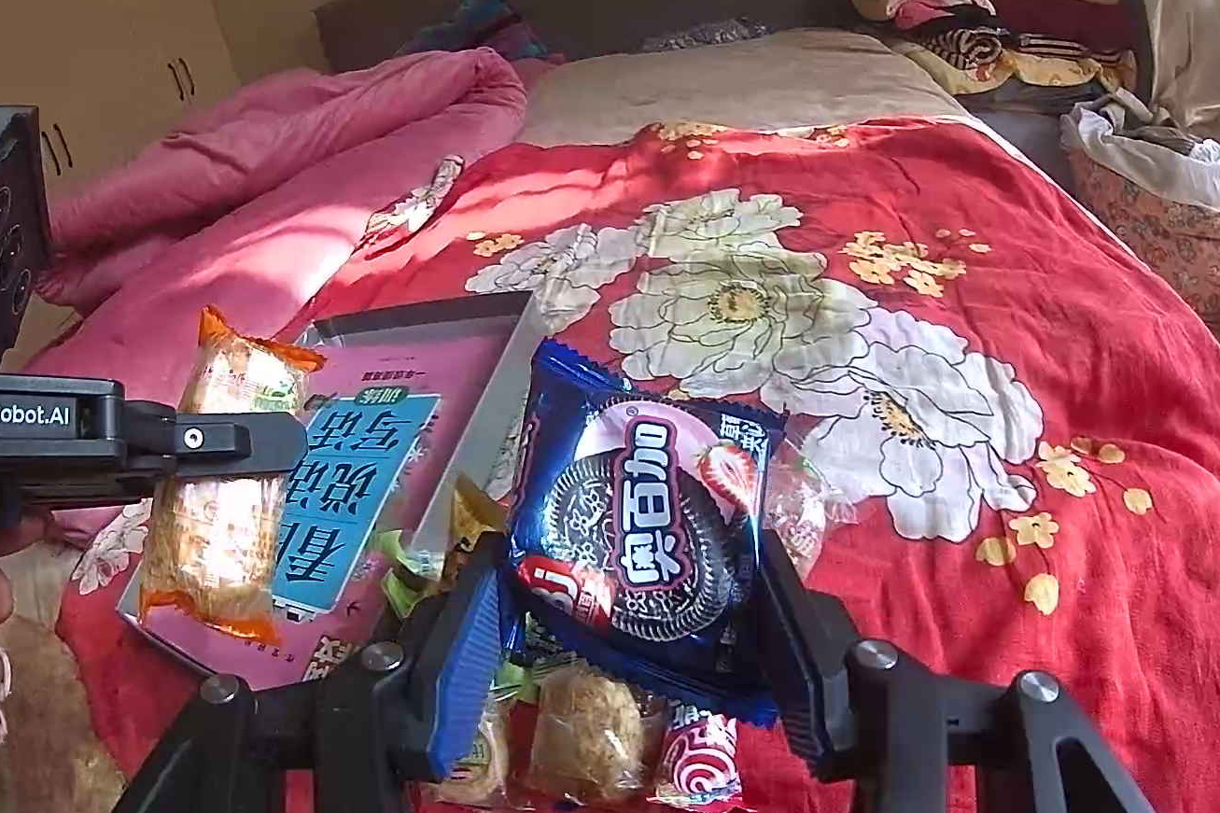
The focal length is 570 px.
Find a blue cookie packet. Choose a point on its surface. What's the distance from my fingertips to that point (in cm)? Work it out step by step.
Where the fingertips would meet: pixel (635, 554), depth ~ 12.9 cm
Blue cookie packet: pixel (635, 525), depth ~ 10.8 cm
Forward = object depth - fingertip depth = 10.8 - 12.9 = -2.1 cm
Right of the fingertips ~ 0.0 cm
Down from the fingertips ~ -1.2 cm
Straight-line distance = sqrt(forward**2 + right**2 + down**2) = sqrt((-2.1)**2 + 0.0**2 + (-1.2)**2) = 2.4 cm
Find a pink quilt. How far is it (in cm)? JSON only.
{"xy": [245, 208], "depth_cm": 66.2}
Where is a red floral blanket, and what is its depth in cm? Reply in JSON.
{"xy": [1055, 457], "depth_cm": 22.9}
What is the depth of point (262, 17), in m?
1.89
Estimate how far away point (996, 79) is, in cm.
111.4
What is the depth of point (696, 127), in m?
0.65
